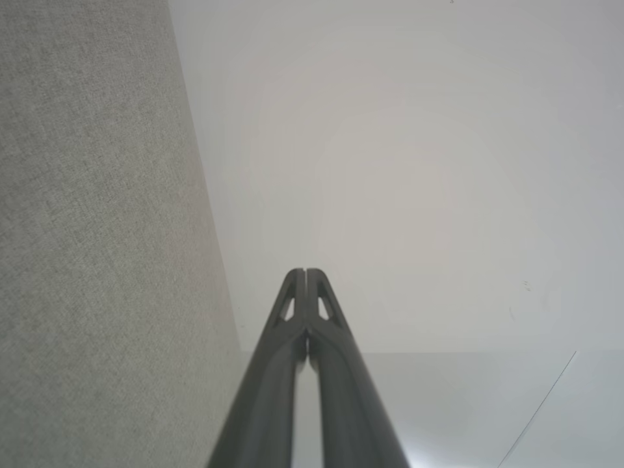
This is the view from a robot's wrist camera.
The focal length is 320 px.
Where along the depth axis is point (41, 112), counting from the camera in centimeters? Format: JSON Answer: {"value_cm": 15.0}
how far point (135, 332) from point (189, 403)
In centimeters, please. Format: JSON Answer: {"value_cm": 12.2}
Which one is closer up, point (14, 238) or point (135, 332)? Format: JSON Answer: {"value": "point (14, 238)"}
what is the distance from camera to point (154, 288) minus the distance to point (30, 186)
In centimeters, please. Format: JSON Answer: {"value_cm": 10.6}
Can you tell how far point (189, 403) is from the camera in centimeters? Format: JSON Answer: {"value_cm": 30.5}
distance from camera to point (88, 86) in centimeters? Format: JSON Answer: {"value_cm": 18.3}
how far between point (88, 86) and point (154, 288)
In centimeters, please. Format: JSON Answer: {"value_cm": 15.0}
